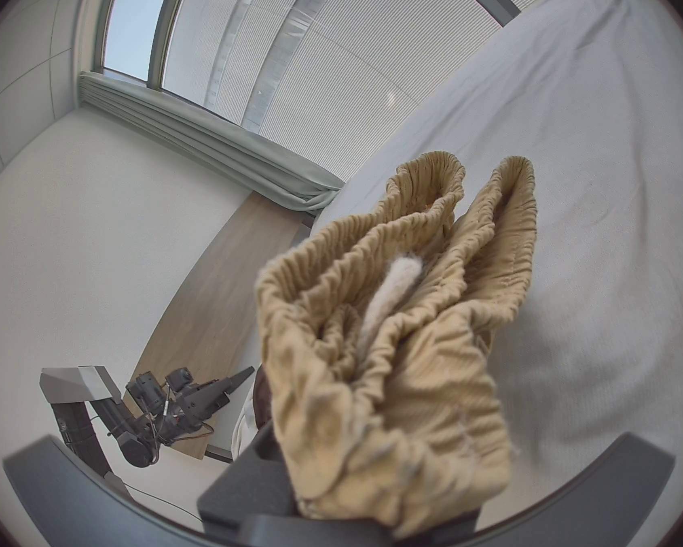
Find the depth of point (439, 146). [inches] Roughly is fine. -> 17 in
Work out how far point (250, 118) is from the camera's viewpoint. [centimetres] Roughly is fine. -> 103 cm
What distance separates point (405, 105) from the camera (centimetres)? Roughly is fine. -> 88 cm
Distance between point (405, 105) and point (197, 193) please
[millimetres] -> 1311 mm
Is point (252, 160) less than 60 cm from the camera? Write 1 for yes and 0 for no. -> 0
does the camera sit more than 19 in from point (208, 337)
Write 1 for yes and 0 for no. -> 1
